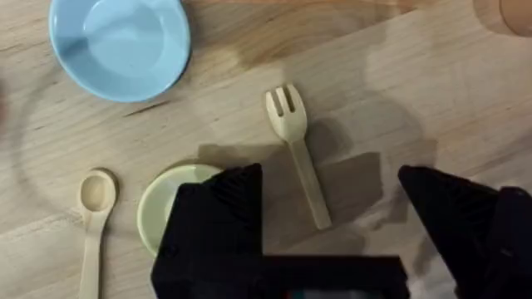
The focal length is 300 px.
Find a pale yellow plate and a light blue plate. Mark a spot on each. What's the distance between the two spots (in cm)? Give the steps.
Pale yellow plate: pixel (155, 203), depth ≈ 20.7 cm
Light blue plate: pixel (120, 38), depth ≈ 18.6 cm
Difference in the image plane ≈ 10.6 cm
Depth difference = 20.7 − 18.6 = 2.1 cm
Total distance = √(difference in the image plane² + depth difference²) = √(10.6² + 2.1²) = 10.8 cm
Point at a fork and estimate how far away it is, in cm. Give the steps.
Location: (287, 113)
Opposite edges: (278, 87), (325, 228)
Apparent span = √((325 − 278)² + (228 − 87)²) = 149 px
Physical span ≈ 11.3 cm
Depth = focal length × physical span ÷ apparent span = 300 × 11.3 ÷ 149 = 22.8 cm
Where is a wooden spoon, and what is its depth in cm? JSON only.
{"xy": [98, 192], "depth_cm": 20.8}
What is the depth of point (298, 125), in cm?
21.4
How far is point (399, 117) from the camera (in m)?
0.225
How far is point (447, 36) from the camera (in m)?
0.216
